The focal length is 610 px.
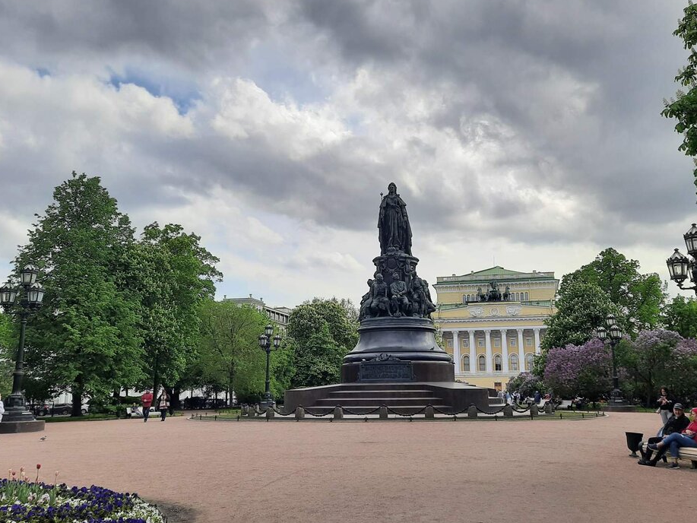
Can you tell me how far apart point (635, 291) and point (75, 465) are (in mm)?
59561

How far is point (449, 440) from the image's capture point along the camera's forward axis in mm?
15705

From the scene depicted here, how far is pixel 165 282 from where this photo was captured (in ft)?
147

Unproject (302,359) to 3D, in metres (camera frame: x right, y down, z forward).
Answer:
(-4.43, 9.74, 60.38)

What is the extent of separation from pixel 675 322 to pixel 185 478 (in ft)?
175

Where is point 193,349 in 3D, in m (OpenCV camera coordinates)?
(-11.43, 6.54, 45.98)

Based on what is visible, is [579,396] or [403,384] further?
[579,396]

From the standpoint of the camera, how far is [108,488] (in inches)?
381

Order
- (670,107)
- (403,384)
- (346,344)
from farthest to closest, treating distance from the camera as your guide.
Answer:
(346,344) → (403,384) → (670,107)

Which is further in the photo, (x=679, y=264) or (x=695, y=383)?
(x=695, y=383)

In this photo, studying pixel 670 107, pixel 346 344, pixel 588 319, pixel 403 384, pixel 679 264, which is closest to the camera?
pixel 670 107

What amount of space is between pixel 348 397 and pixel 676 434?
17831 millimetres

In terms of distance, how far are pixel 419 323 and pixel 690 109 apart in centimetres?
2232

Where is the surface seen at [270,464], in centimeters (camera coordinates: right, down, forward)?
(-152, 398, 1199)

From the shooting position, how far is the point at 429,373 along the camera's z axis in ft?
95.7

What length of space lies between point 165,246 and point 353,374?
26.2 metres

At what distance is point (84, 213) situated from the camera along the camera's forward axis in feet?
128

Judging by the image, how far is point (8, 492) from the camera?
778cm

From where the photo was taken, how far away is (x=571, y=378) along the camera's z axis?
41265 millimetres

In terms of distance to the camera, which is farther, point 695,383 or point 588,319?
point 588,319

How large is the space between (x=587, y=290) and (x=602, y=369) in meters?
12.6

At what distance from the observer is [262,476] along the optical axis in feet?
34.7

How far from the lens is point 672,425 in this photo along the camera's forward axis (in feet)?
37.6
